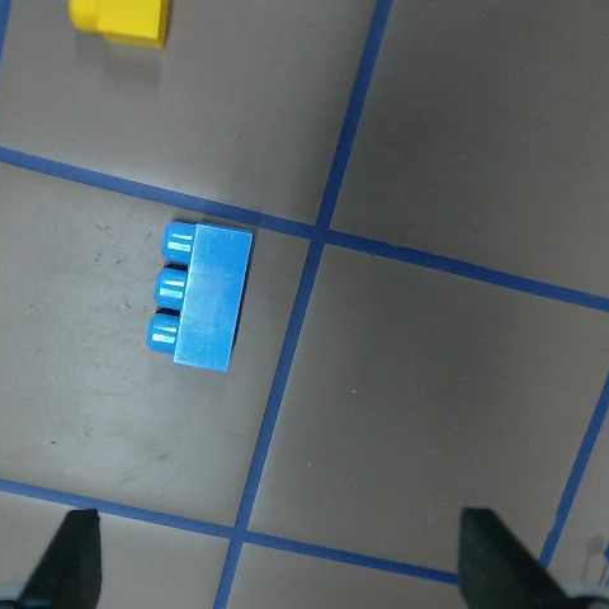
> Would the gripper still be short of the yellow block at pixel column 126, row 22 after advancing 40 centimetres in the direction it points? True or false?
False
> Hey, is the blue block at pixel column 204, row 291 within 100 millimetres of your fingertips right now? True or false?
False
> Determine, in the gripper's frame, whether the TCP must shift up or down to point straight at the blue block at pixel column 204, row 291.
Up
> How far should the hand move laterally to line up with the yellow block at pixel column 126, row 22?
8.4 centimetres left
